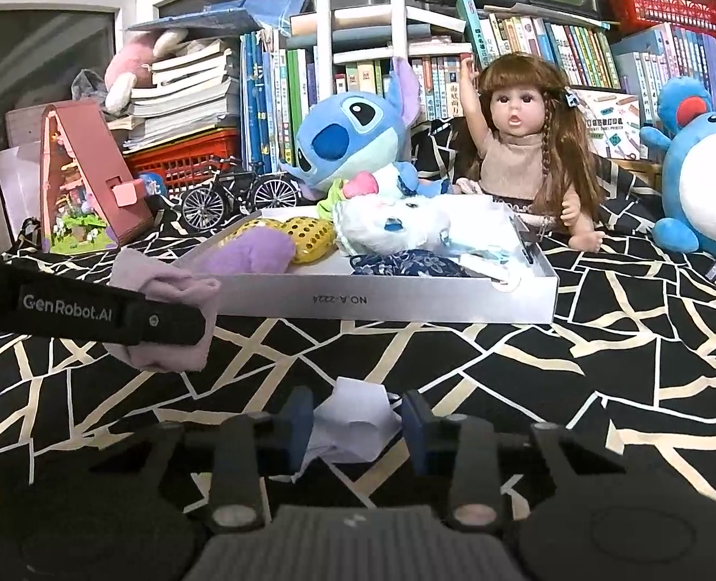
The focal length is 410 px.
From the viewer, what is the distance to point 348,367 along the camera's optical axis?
0.240 m

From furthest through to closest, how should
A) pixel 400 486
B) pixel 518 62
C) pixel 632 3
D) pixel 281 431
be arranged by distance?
pixel 632 3 → pixel 518 62 → pixel 400 486 → pixel 281 431

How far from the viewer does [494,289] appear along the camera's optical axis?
26.1 cm

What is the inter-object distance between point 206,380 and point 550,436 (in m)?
0.203

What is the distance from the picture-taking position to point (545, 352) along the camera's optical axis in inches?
9.26

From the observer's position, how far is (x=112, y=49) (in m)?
0.726

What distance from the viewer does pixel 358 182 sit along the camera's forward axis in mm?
407

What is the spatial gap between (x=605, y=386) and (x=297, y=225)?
304 millimetres

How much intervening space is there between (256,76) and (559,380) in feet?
1.886

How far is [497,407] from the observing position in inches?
7.75

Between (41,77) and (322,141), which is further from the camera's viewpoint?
(41,77)

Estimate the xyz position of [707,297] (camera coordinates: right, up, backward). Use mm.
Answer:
(314, -4, -270)

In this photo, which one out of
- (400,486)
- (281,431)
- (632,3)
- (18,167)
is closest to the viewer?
(281,431)

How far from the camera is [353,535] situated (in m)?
0.055

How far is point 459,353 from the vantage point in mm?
242

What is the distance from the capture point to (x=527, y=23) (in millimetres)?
495

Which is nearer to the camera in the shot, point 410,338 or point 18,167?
point 410,338

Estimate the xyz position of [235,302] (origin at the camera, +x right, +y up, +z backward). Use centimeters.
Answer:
(-9.2, -0.9, -30.1)

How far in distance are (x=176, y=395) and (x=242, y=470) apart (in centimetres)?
17.4

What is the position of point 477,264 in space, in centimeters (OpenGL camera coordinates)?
(9.5, 2.1, -32.0)

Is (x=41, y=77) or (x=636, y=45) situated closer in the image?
(x=636, y=45)

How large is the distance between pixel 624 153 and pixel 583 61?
0.530ft

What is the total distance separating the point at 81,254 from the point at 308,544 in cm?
65.9
